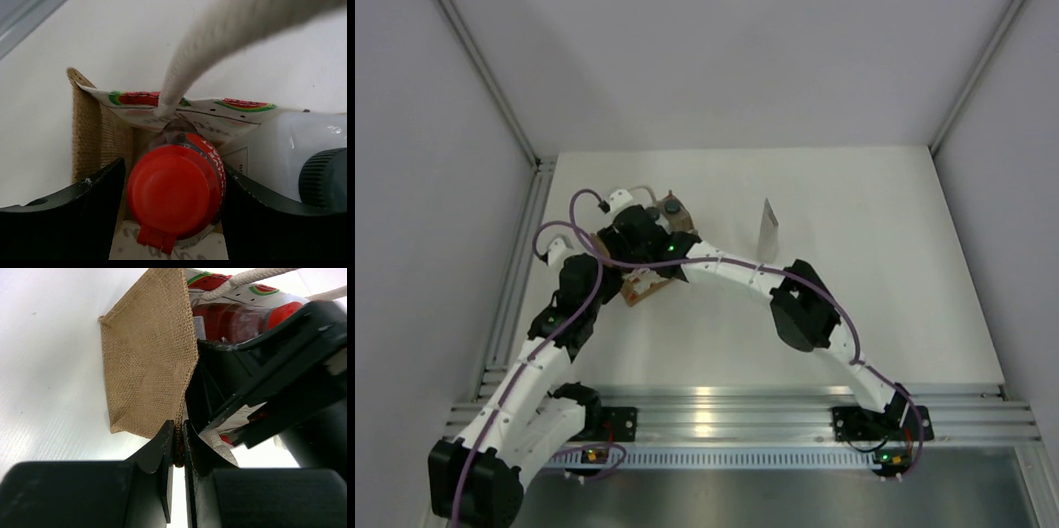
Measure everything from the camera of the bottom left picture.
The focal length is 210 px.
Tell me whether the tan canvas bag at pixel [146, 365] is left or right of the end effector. left
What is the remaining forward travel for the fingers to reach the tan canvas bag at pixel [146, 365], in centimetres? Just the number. 6
